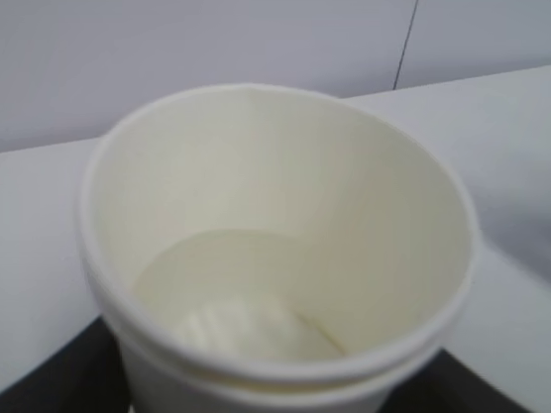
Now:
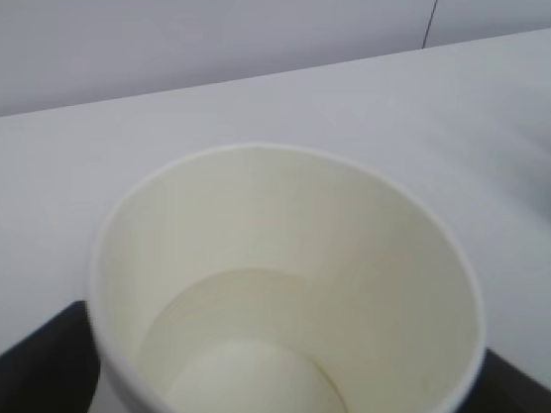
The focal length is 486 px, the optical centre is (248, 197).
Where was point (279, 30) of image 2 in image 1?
[255, 72]
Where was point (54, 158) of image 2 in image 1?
[27, 199]
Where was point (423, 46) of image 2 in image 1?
[394, 88]
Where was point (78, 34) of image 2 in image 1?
[57, 76]
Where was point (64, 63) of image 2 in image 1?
[43, 104]
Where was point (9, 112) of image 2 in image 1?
out of view
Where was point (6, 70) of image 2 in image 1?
out of view
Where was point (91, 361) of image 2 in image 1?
on the gripper
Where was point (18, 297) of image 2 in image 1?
out of view
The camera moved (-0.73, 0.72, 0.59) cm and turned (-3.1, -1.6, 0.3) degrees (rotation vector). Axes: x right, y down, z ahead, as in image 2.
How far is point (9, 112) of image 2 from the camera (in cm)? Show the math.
In image 1: out of view, so can't triangulate
Estimated depth ≈ 29.7 cm
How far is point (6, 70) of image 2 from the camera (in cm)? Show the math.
In image 1: out of view, so can't triangulate
Estimated depth ≈ 28.2 cm
